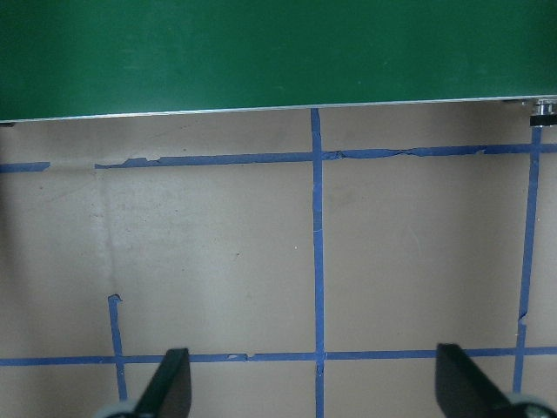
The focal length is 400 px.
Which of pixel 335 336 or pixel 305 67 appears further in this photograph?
pixel 335 336

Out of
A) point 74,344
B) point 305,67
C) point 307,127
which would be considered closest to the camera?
point 305,67

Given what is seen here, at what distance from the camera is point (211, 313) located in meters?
0.48

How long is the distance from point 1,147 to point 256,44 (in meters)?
0.32

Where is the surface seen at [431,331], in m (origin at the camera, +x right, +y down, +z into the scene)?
(0.179, 0.147, 0.481)

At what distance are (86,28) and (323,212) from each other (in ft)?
0.97

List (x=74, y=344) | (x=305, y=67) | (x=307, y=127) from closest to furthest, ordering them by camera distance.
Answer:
(x=305, y=67)
(x=307, y=127)
(x=74, y=344)

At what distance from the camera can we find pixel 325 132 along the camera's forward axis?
44.5cm

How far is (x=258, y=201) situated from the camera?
18.11 inches

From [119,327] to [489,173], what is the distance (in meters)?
0.47

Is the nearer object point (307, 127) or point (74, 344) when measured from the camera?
point (307, 127)

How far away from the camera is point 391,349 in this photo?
0.49m

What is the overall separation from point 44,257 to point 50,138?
0.14 m

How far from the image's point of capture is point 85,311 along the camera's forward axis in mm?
487

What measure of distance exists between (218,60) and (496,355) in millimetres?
461

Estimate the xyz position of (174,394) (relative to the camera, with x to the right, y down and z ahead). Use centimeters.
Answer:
(-3.3, 5.8, 12.5)

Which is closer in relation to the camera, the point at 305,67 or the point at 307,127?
the point at 305,67

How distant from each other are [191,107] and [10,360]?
40.4 cm

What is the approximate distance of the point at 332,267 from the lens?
47.1 cm

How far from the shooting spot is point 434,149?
446mm

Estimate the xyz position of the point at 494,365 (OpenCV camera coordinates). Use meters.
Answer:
(0.258, 0.191, 0.487)

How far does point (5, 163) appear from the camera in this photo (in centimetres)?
45.9

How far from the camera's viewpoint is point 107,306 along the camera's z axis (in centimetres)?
48.6
